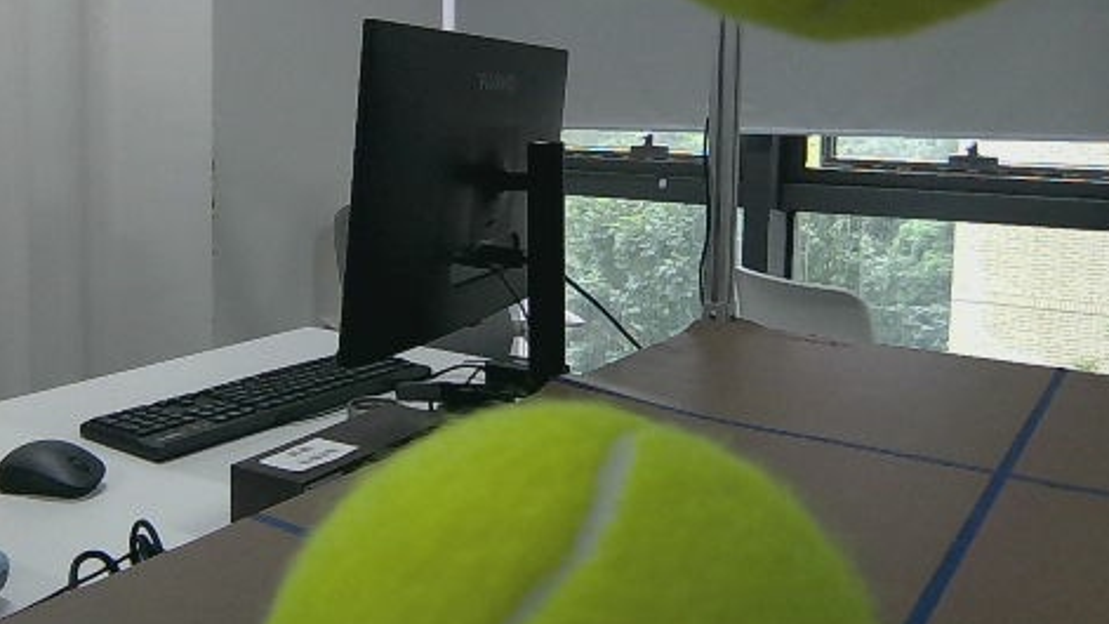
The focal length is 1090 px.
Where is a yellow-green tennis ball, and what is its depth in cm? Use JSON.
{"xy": [556, 573], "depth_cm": 8.4}
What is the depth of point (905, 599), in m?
0.627
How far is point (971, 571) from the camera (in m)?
0.664
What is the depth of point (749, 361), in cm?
116.9
